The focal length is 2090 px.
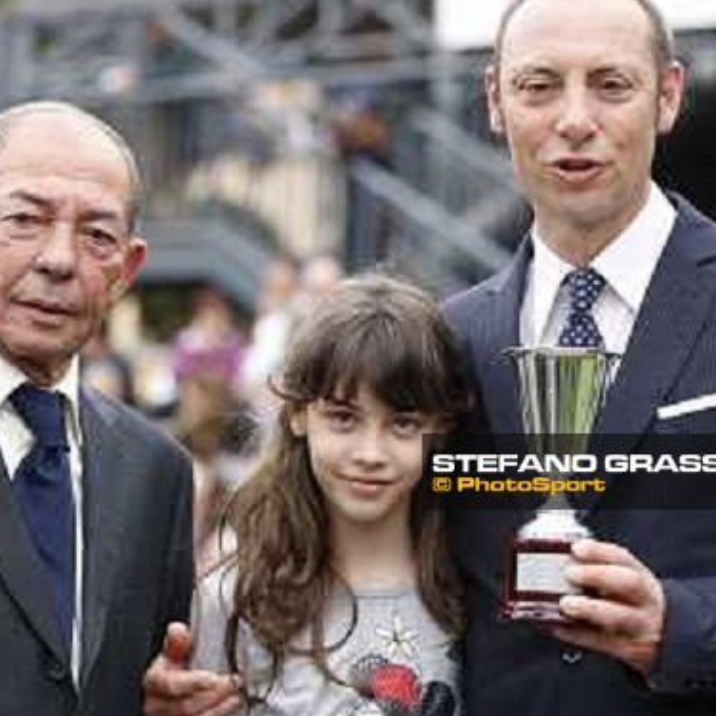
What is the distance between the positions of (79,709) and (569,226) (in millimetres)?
1148

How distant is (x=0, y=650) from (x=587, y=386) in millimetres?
1090

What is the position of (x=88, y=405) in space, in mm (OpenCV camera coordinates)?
(-439, 78, 3406)

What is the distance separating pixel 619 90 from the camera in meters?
3.53

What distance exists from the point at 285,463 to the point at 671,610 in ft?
2.30

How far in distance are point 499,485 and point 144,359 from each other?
66 cm

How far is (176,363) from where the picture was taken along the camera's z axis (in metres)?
3.74

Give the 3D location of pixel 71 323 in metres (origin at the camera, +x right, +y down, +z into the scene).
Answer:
(-0.45, -0.05, 3.32)

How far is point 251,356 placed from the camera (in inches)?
147

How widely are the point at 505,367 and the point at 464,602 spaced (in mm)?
405

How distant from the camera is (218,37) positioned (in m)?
3.81

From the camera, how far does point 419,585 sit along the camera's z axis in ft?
11.7

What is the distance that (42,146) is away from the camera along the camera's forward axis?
11.1 feet

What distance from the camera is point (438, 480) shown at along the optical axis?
3.59 metres

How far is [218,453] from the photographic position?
3.67m

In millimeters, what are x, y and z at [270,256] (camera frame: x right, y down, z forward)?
(-159, -183, 3794)

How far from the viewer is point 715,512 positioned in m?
3.51

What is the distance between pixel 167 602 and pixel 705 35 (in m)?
1.36
